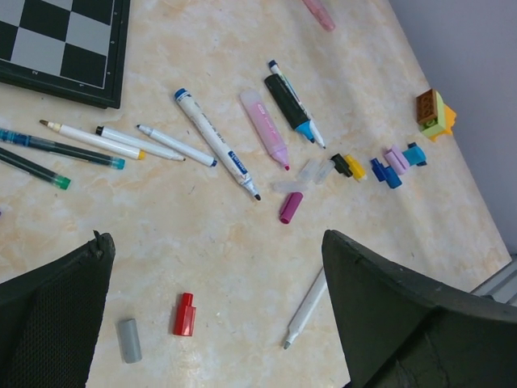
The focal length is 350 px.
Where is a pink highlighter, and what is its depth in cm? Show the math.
Pixel: (251, 100)
Endpoints: (246, 90), (287, 169)
Span in the image = sqrt((287 - 246)^2 + (169 - 90)^2) = 89 px
Actual span: about 10.2 cm
Depth = focal length * actual span / span in the image = 350 * 10.2 / 89 = 40.1 cm
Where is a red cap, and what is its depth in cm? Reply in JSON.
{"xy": [185, 318], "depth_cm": 28.2}
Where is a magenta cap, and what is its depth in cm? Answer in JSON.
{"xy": [294, 198], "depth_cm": 38.9}
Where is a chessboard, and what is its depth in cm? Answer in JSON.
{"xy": [42, 44], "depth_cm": 28.6}
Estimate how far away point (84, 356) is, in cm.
11.3
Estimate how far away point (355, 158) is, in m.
0.485
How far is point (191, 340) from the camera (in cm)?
29.0
